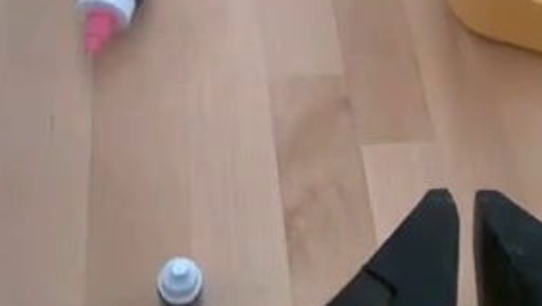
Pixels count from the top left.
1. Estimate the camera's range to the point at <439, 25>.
40.3 centimetres.
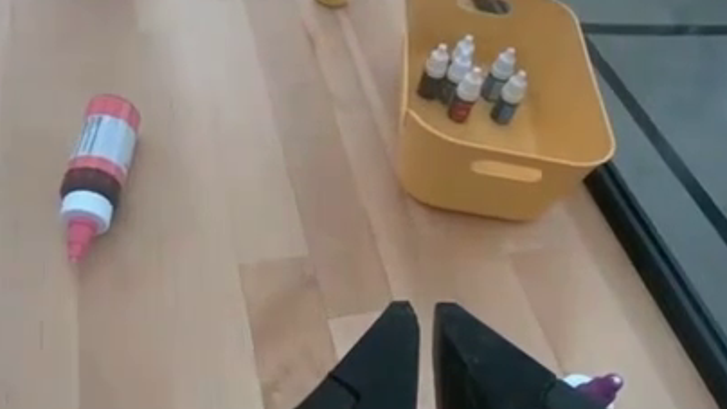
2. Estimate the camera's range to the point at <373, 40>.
55.5 centimetres.
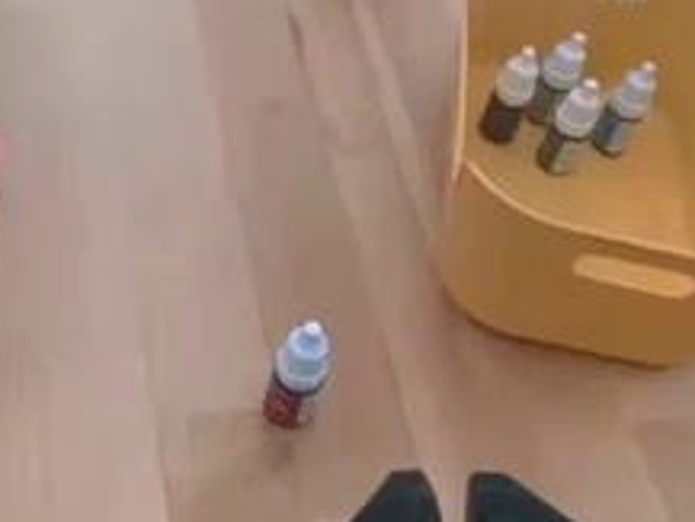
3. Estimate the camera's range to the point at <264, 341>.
40.6 centimetres.
